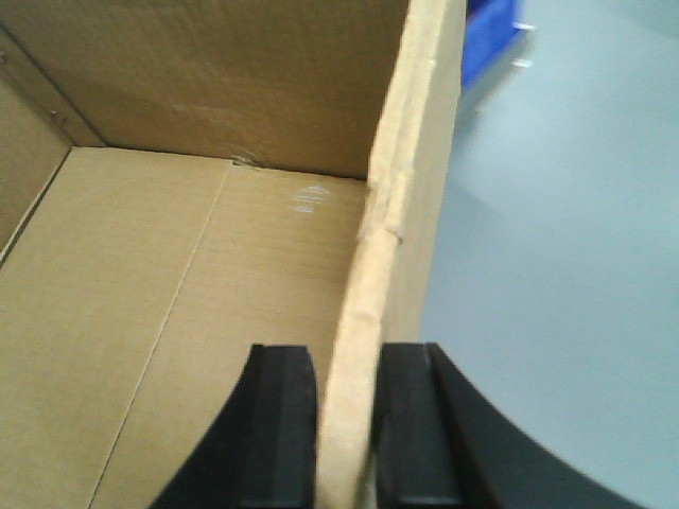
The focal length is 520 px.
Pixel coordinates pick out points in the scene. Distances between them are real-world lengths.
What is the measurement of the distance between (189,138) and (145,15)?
10.4 cm

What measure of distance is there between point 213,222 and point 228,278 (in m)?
0.04

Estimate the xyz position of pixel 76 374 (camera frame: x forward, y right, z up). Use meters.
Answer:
(0.310, -0.154, -0.080)

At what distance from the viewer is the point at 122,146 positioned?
39.3 cm

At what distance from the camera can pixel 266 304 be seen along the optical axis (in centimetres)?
31.4

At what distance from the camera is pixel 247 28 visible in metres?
0.25

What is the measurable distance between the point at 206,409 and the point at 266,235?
0.11 m

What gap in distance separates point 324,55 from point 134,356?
0.20 meters

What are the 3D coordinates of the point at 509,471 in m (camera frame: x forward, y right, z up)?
(0.065, 0.021, -0.029)

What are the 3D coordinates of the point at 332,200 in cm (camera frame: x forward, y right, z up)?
(34.9, -0.4, 2.5)

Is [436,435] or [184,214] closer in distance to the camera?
[436,435]

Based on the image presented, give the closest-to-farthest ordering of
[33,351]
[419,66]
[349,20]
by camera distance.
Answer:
[419,66] < [349,20] < [33,351]

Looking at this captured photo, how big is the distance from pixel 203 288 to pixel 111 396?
7.8 cm

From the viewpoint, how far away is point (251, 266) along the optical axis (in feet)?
1.07

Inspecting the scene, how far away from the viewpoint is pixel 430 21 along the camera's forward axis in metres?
0.14

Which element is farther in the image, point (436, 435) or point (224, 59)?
point (224, 59)

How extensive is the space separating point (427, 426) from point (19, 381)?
0.31 metres

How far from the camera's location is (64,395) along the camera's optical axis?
306mm

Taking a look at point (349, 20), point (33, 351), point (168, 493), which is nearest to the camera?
point (168, 493)

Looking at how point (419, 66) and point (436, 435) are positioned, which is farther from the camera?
point (419, 66)

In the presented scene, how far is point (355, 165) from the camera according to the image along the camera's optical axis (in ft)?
1.13

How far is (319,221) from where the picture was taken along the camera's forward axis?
342 mm

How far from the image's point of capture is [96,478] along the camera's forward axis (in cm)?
28.3
